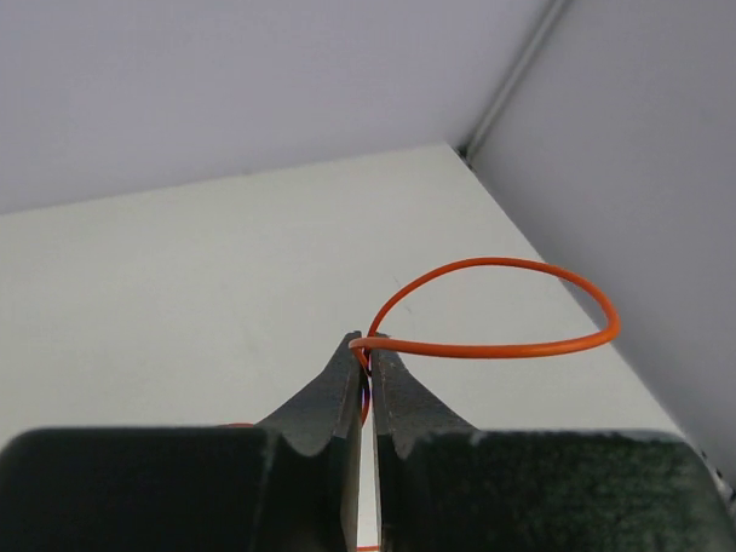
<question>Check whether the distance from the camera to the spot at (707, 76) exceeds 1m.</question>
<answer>No</answer>
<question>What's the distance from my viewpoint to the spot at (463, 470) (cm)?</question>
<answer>Depth: 3.2cm.</answer>
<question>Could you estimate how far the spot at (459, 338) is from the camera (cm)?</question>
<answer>66.2cm.</answer>
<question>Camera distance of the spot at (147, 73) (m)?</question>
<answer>Around 0.492m.</answer>
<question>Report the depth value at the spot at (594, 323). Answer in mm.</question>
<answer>It's roughly 768mm from the lens.</answer>
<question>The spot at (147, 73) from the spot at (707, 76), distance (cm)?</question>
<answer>67.6cm</answer>
